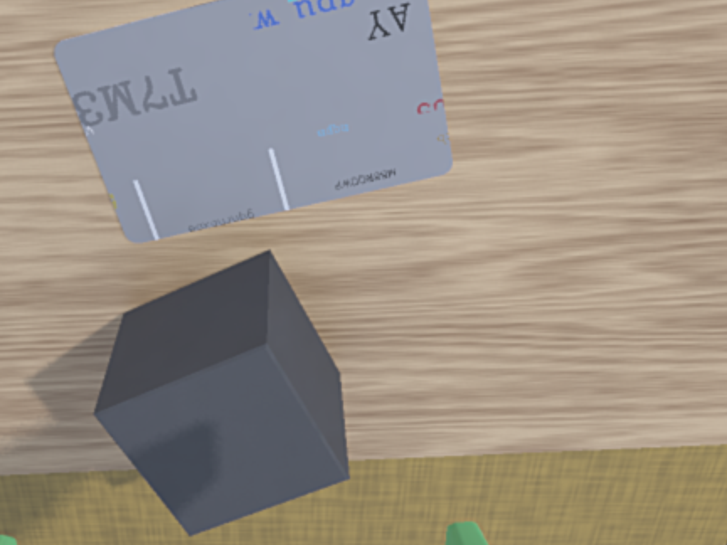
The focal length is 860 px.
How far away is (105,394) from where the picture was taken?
0.652ft

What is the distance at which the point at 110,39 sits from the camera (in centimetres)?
19.5

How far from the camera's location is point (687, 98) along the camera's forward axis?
8.46 inches

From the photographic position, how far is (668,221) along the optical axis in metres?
0.232

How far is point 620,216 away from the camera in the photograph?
230 millimetres

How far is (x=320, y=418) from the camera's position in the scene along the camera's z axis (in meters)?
0.206

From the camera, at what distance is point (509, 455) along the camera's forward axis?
269mm

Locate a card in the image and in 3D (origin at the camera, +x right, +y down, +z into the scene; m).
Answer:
[263,100], at (-0.024, -0.041, 0.205)

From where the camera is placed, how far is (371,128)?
0.692ft

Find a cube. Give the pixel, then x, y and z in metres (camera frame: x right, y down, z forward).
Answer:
[226, 397], at (-0.031, 0.029, 0.193)

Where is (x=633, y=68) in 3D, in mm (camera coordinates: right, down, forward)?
(63, -48, 210)

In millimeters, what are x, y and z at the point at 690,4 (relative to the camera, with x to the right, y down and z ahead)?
(74, -61, 204)
